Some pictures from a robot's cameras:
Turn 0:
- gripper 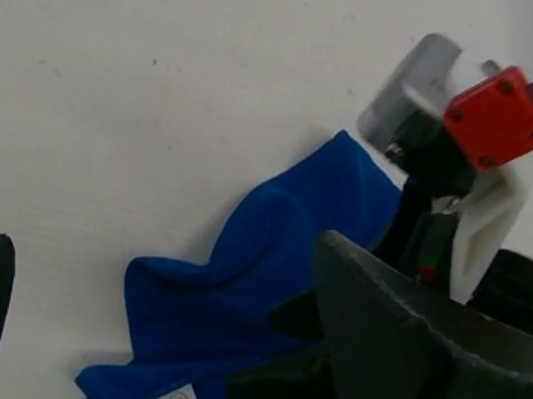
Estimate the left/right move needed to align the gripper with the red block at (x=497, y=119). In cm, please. 7.5 cm to the right
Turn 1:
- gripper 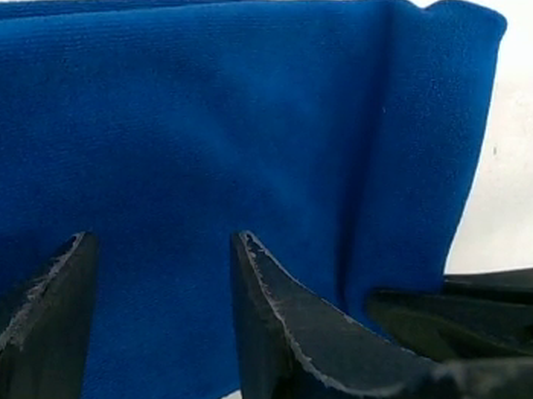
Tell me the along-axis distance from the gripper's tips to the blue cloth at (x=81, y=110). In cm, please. 4.3 cm
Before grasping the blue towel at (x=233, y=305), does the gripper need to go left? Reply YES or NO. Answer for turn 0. NO
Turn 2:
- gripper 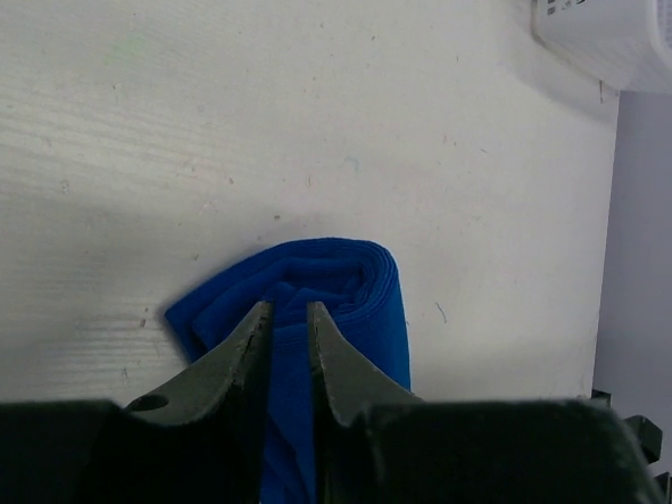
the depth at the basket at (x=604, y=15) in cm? 36.9 cm
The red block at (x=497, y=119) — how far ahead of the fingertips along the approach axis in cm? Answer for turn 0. 1.0 cm
